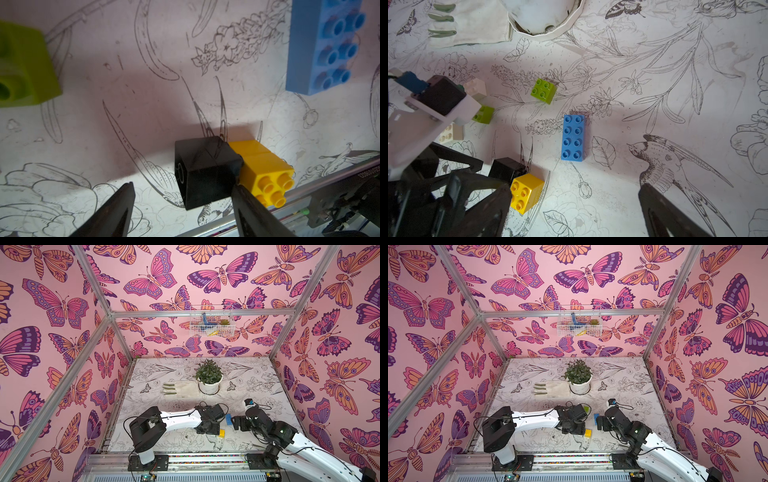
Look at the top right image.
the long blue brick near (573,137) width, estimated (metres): 0.033
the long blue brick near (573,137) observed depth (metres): 0.198
